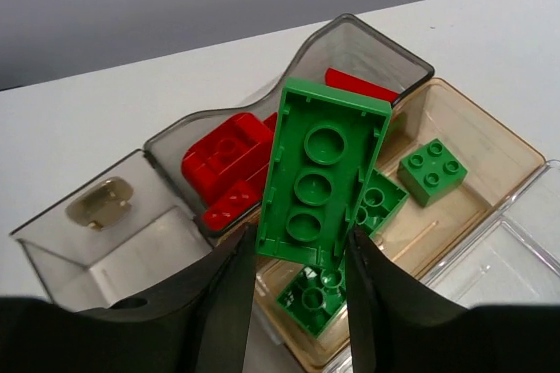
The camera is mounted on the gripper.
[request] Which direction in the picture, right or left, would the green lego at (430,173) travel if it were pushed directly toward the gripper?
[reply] left
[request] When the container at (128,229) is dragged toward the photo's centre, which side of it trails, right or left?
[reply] left
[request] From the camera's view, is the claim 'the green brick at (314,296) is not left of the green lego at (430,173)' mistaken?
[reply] yes
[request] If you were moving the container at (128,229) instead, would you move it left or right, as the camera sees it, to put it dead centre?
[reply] right
